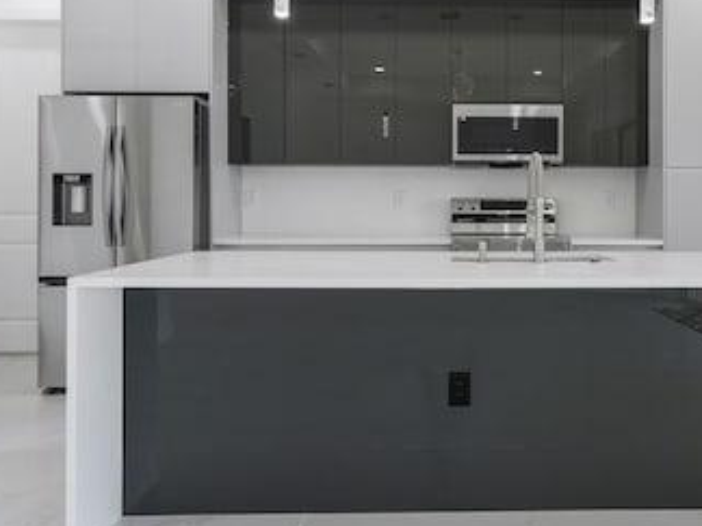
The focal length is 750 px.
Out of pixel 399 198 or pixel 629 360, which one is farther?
pixel 399 198

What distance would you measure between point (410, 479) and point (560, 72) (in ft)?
9.36

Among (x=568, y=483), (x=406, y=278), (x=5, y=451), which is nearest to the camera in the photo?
(x=406, y=278)

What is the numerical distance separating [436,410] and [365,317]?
0.38m

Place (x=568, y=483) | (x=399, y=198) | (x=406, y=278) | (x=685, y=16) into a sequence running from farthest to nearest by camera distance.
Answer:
(x=399, y=198)
(x=685, y=16)
(x=568, y=483)
(x=406, y=278)

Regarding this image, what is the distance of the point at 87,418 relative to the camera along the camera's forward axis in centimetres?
232

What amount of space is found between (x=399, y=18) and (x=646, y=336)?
2817 mm

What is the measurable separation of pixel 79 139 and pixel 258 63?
1.08 m

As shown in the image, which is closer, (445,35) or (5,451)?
(5,451)

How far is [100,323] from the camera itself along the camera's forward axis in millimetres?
2376

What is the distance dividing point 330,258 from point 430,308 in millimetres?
372

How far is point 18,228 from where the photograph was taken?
17.3ft

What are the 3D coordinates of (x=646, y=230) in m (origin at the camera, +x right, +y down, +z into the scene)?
(1.82, -0.20, 4.42)

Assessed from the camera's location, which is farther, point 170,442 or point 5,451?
point 5,451

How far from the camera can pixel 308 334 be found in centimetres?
251

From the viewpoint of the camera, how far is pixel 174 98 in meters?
4.19

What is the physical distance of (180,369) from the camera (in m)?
2.56

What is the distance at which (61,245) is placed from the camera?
429 cm

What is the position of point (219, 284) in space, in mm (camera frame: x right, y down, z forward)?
(-338, 52, 2074)

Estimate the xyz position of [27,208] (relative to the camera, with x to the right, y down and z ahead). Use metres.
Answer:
(-2.08, -0.37, 5.25)

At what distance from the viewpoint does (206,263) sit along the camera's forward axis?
2.53 m

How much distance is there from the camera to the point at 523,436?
246 cm

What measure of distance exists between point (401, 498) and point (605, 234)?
111 inches
